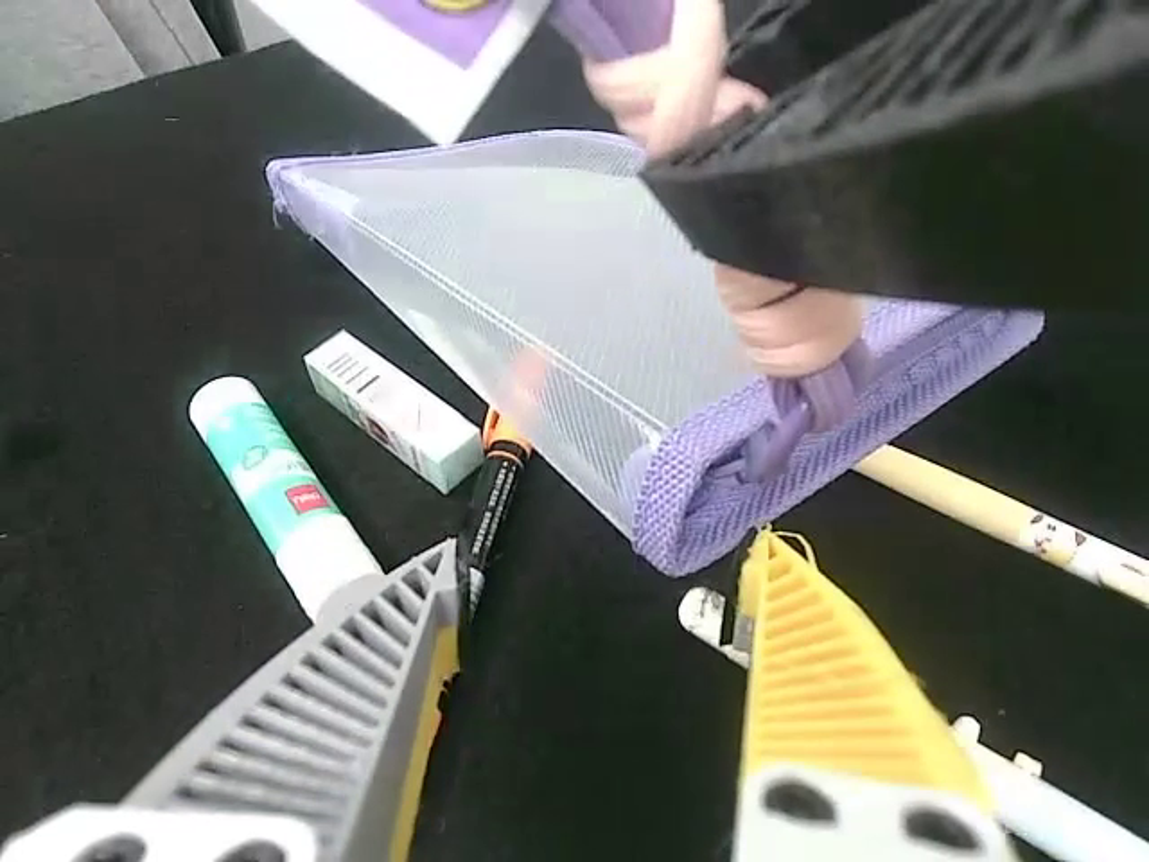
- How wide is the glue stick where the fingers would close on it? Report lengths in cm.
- 1.8 cm
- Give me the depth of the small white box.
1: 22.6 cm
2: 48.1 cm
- 1
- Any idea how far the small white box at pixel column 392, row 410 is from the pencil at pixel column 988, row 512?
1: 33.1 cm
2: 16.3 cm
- 2
